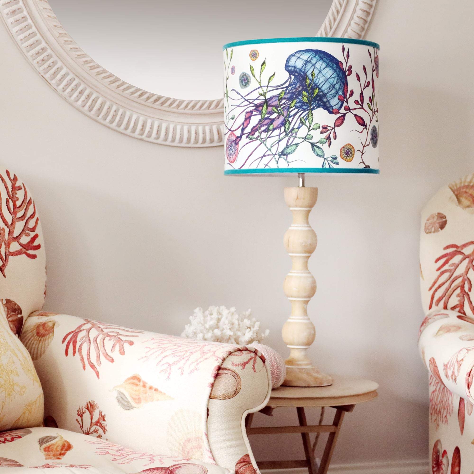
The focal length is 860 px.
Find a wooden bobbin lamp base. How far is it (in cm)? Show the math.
Location: (300, 291)
Opposite edges: (300, 174), (301, 386)
Size in pixels = √((301 − 300)² + (386 − 174)²) = 212 px
Real size ≈ 43.3 cm
Depth = focal length × real size / size in pixels = 860 × 43.3 / 212 = 175.7 cm
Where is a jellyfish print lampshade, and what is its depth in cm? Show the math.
Location: (302, 105)
Opposite edges: (225, 108), (377, 104)
Size in pixels = √((377 − 225)² + (108 − 104)²) = 152 px
Real size ≈ 28.6 cm
Depth = focal length × real size / size in pixels = 860 × 28.6 / 152 = 161.8 cm
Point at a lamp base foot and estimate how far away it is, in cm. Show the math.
Location: (306, 377)
Opposite edges: (286, 376), (331, 379)
Size in pixels = √((331 − 286)² + (379 − 376)²) = 45 px
Real size ≈ 9.1 cm
Depth = focal length × real size / size in pixels = 860 × 9.1 / 45 = 173.9 cm
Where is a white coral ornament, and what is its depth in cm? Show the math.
Location: (224, 327)
Opposite edges: (186, 324), (268, 330)
Size in pixels = √((268 − 186)² + (330 − 324)²) = 82 px
Real size ≈ 16.7 cm
Depth = focal length × real size / size in pixels = 860 × 16.7 / 82 = 175.1 cm
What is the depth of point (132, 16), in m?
1.934
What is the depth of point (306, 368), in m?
1.741
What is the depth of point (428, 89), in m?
2.080
